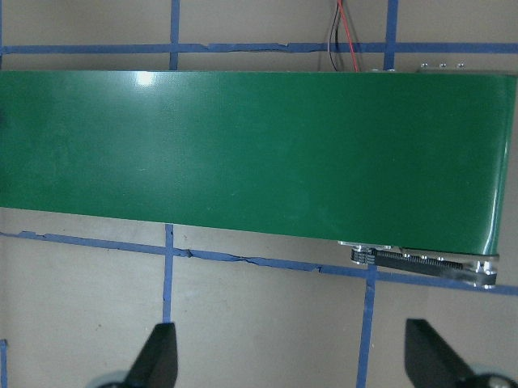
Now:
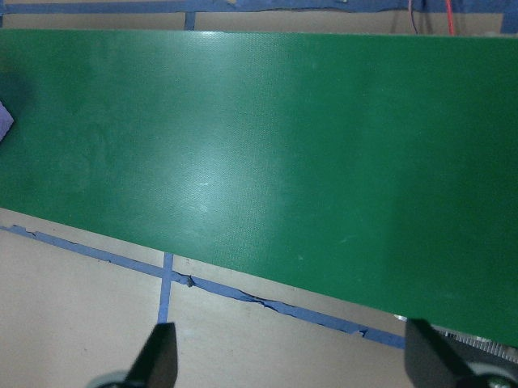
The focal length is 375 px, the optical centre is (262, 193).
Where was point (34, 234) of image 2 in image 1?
[44, 236]
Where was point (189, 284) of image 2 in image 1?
[189, 256]
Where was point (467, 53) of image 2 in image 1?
[362, 83]
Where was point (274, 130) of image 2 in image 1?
[252, 134]
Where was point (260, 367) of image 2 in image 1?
[248, 308]
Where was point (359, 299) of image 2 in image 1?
[316, 235]
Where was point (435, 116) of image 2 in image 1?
[349, 120]
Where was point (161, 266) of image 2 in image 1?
[164, 245]
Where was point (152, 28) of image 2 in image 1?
[143, 65]
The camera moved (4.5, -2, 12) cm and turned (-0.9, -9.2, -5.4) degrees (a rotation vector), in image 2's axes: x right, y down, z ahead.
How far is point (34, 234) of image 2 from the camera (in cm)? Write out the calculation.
In image 1: (44, 236)
Lens distortion: small
Without the rotation = (44, 236) rotated by (0.9, 9.2, 5.4) degrees = (116, 211)
Parallax in x = 116 − 34 = 82 px
Pixels from centre = 116 − 262 = -146 px
Depth = (focal length × move right − pixels from centre × move ahead) / parallax = (375 × 4.5 − (-146) × 12) / 82 = (1687.5 − (-1752)) / 82 = 3439.5 / 82 = 41.9 cm
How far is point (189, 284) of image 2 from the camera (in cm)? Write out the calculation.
In image 1: (189, 256)
Lens distortion: small
Without the rotation = (189, 256) rotated by (0.9, 9.2, 5.4) degrees = (245, 245)
Parallax in x = 245 − 189 = 56 px
Pixels from centre = 245 − 262 = -17 px
Depth = (focal length × move right − pixels from centre × move ahead) / parallax = (375 × 4.5 − (-17) × 12) / 56 = (1687.5 − (-204)) / 56 = 1891.5 / 56 = 33.8 cm
